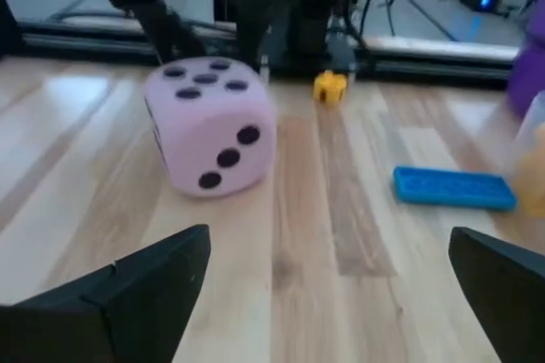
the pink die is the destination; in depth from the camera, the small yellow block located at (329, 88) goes closer
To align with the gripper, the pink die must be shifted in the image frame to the right.
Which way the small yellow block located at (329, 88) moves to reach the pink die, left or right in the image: left.
